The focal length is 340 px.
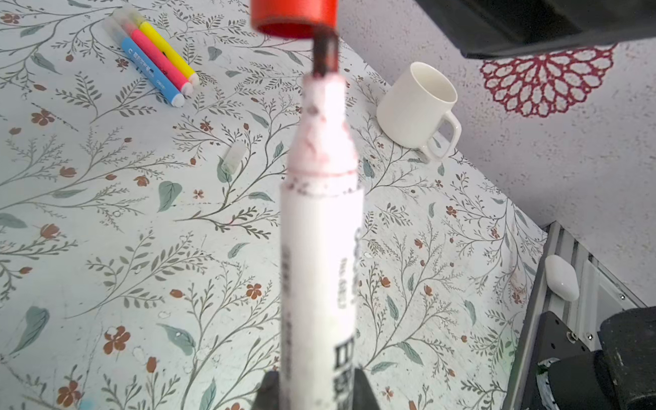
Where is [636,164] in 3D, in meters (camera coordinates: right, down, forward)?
(0.446, -0.056, 0.503)

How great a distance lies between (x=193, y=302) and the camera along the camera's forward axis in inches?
10.54

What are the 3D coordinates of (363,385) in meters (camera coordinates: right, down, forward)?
(0.008, 0.038, 0.077)

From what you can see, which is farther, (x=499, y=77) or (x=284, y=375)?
(x=499, y=77)

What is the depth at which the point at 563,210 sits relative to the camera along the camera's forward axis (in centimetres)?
58.4

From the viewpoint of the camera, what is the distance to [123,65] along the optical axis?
0.363 m

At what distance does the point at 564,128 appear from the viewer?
1.757 ft

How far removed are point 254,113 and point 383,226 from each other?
0.205m

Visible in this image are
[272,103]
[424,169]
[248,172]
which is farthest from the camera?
[424,169]

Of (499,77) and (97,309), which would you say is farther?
(499,77)

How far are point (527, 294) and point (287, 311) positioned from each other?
490mm

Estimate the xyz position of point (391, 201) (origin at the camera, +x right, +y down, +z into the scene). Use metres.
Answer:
(0.079, -0.004, 0.438)

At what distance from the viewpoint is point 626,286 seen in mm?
575

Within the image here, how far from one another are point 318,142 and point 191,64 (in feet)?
1.393

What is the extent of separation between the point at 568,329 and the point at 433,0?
0.489 meters

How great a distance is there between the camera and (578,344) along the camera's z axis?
1.410ft

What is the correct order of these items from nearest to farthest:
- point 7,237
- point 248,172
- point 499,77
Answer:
1. point 7,237
2. point 248,172
3. point 499,77

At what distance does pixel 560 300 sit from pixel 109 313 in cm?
53.5

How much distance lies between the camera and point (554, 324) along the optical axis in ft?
1.413

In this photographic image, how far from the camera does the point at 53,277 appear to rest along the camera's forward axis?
235 mm

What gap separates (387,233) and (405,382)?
0.150 meters

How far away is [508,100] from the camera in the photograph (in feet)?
1.848
